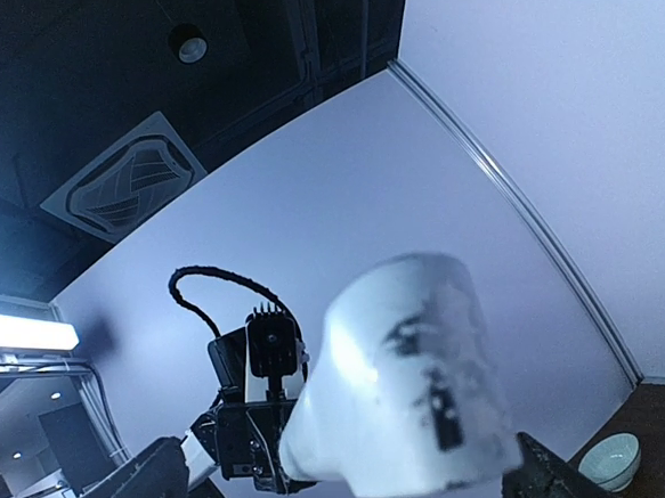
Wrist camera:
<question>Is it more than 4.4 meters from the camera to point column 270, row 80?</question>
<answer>nope</answer>
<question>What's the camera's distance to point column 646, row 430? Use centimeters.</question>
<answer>It's about 47.2 centimeters away.</answer>
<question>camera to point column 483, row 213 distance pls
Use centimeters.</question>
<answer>Maybe 77.2 centimeters.</answer>
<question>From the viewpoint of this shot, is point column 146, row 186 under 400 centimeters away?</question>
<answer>yep</answer>
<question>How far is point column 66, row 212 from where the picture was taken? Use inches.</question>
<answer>86.9 inches from the camera.</answer>
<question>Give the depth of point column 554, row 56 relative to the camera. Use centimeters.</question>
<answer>I'd estimate 46.7 centimeters.</answer>
